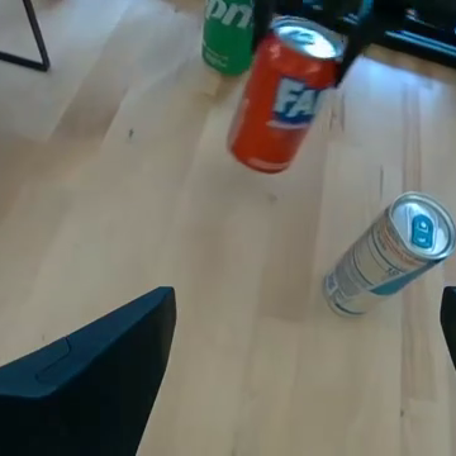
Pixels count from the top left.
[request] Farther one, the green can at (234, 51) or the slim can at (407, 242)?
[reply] In terms of distance to the camera, between the green can at (234, 51) and the slim can at (407, 242) the larger belongs to the green can.
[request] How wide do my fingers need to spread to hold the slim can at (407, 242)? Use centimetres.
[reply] The true width of the slim can at (407, 242) is 4.8 centimetres.
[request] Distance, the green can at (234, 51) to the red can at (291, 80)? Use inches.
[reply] In the real scene, the green can at (234, 51) and the red can at (291, 80) are separated by 7.3 inches, point to point.
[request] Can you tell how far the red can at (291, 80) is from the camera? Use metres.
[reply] From the lens, the red can at (291, 80) is about 0.308 metres away.
